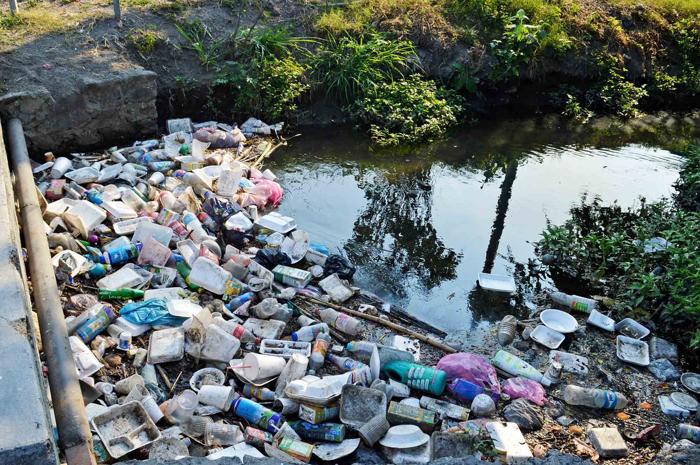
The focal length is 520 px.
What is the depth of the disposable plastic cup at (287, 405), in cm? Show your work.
Opposite edges: (272, 406), (299, 406)
Real size: about 14.4 cm
Size in the image = 299 - 272 = 27 px
Depth = focal length * real size / size in the image = 520 * 14.4 / 27 = 277.3 cm
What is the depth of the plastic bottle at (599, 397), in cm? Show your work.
Opposite edges: (562, 393), (628, 403)
Real size: about 39.4 cm
Size in the image = sqrt((628 - 562)^2 + (403 - 393)^2) = 67 px
Depth = focal length * real size / size in the image = 520 * 39.4 / 67 = 305.8 cm
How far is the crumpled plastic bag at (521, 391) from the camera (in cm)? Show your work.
Opposite edges: (503, 382), (546, 395)
Real size: about 27.1 cm
Size in the image = sqrt((546 - 503)^2 + (395 - 382)^2) = 45 px
Depth = focal length * real size / size in the image = 520 * 27.1 / 45 = 313.2 cm
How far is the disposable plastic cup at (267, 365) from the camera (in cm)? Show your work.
Opposite edges: (242, 365), (285, 365)
Real size: about 24.7 cm
Size in the image = 285 - 242 = 43 px
Depth = focal length * real size / size in the image = 520 * 24.7 / 43 = 298.7 cm
